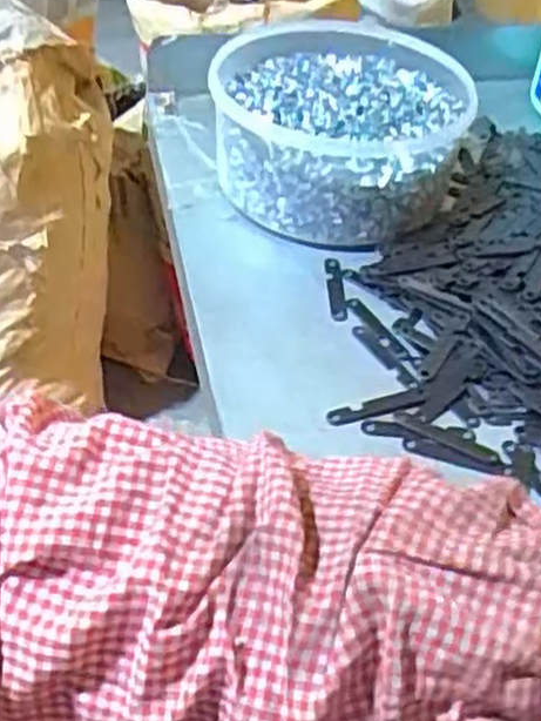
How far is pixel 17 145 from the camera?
1131 mm

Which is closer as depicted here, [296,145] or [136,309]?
[296,145]

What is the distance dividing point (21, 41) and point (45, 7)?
17.55 inches

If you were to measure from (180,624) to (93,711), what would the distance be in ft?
0.15

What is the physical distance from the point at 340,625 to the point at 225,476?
2.73 inches

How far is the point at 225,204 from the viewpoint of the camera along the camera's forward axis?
1.787ft

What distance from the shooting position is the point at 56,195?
124.3cm

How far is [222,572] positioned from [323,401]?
16.5cm

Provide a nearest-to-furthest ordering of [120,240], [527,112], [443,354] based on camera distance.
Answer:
1. [443,354]
2. [527,112]
3. [120,240]

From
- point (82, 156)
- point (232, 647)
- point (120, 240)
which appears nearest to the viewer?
point (232, 647)

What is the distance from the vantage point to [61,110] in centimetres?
119.1

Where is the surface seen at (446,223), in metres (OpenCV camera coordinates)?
(0.101, -0.078, 0.525)

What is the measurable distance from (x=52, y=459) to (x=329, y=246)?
0.26 m

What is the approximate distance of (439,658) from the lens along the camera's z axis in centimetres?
25.7

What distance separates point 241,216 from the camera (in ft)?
1.76

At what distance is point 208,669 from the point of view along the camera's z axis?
10.89 inches

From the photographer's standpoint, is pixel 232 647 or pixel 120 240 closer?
pixel 232 647

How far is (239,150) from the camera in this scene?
52.0 cm

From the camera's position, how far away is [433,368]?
1.447 feet

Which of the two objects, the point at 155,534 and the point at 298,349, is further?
the point at 298,349

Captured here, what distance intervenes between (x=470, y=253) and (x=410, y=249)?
0.03 m

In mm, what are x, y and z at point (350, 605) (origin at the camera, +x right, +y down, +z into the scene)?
(23, 71, 261)

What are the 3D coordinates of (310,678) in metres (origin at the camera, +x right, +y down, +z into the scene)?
(0.012, 0.094, 0.263)
